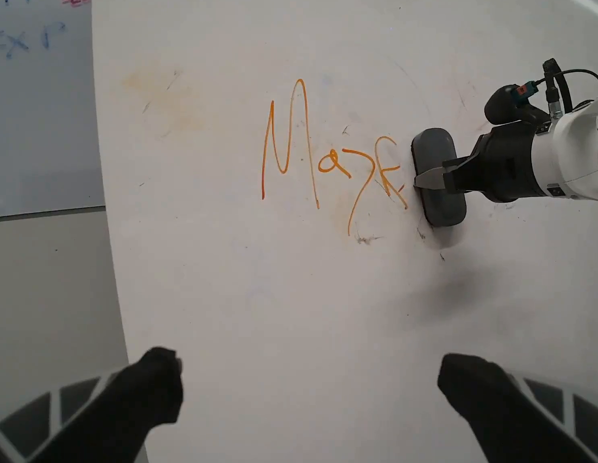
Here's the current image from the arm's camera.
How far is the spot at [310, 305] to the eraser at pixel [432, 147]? 25.4 cm
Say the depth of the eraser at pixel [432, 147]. 49.0 cm
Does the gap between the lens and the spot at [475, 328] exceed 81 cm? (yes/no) No
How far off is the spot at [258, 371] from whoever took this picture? 38.8 cm
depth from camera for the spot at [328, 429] 41.4 cm
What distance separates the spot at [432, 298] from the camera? 49.2 cm
